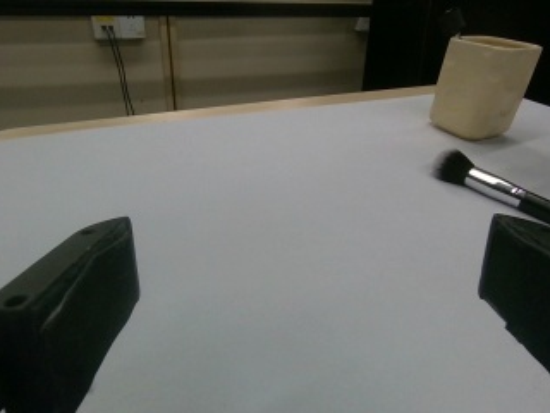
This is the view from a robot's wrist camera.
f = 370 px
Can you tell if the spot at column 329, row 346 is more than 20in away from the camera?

nope

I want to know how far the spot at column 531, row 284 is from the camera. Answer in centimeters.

7.8

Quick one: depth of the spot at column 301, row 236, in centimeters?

28.3

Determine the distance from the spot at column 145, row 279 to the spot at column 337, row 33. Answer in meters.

1.781

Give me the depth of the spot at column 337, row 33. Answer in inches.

68.9

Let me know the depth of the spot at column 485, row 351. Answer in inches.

8.1

